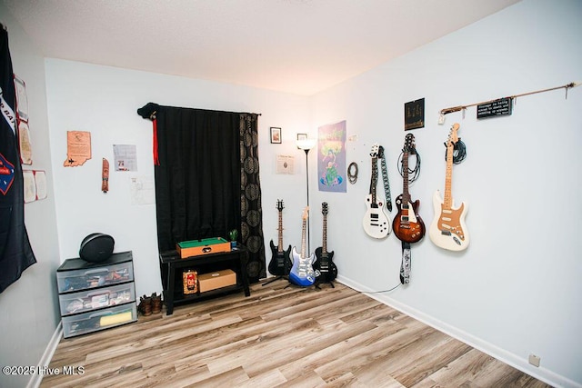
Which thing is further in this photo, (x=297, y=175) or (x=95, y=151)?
(x=297, y=175)

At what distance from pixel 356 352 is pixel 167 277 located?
1919 mm

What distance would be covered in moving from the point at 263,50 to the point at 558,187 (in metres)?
2.30

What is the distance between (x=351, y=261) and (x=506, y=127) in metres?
1.99

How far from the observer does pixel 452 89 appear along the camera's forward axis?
2.13 meters

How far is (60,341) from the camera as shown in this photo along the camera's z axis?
2.21m

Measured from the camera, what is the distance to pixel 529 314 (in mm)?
1791

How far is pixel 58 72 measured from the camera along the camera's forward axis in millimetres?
2406

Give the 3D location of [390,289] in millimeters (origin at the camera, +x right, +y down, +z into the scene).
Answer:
(995, 954, 2732)

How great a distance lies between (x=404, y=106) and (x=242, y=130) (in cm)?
176

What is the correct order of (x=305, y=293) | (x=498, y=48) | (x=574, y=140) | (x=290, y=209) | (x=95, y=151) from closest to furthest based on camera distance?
1. (x=574, y=140)
2. (x=498, y=48)
3. (x=95, y=151)
4. (x=305, y=293)
5. (x=290, y=209)

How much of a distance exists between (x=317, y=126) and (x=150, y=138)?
6.56 ft

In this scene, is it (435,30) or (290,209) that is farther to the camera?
(290,209)

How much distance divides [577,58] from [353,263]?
2447 mm

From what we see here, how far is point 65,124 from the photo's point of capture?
96.3 inches

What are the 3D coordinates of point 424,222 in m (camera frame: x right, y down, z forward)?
(1.16, 0.25, 2.38)

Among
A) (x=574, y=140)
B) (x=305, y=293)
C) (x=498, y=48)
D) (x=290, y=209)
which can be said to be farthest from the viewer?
(x=290, y=209)

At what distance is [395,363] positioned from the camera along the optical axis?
6.22 feet

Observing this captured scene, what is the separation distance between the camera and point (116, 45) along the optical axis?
2.20m

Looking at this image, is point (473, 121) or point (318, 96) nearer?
point (473, 121)

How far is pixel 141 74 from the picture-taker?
274cm

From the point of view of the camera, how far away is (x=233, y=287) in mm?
2902

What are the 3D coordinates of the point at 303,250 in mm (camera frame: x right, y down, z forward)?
(153, 702, 3404)
